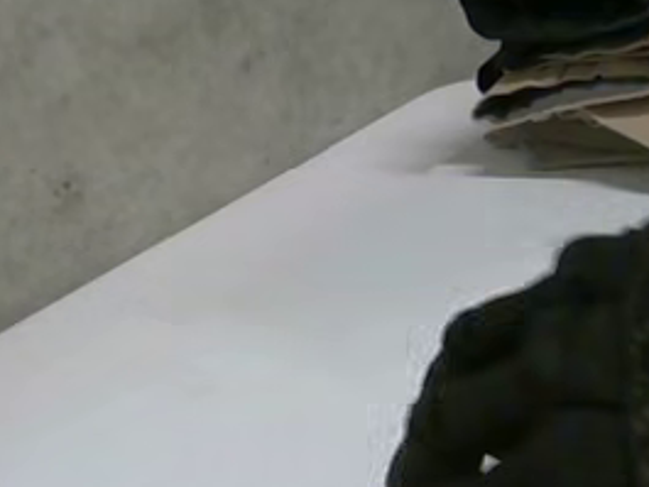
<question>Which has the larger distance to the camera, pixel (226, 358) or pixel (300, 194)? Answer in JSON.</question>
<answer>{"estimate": "pixel (300, 194)"}</answer>
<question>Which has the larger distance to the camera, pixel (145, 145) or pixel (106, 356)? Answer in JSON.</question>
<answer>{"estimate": "pixel (145, 145)"}</answer>
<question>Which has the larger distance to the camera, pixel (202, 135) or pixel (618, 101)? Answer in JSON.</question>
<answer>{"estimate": "pixel (202, 135)"}</answer>
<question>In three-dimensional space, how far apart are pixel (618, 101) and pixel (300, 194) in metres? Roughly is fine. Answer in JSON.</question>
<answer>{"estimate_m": 0.31}</answer>
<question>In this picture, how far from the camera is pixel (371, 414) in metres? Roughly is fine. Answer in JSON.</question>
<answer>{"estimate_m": 0.45}</answer>
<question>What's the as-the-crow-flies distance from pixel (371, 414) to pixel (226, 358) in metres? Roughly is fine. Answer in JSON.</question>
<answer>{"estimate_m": 0.13}</answer>
